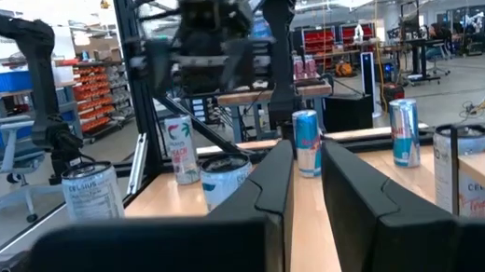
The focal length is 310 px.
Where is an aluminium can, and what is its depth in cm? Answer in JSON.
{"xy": [179, 124], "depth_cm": 65.1}
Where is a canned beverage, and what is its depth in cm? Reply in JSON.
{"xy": [403, 107], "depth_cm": 60.3}
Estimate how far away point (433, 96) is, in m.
4.500
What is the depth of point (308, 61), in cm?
230.6
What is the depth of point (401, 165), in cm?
62.4
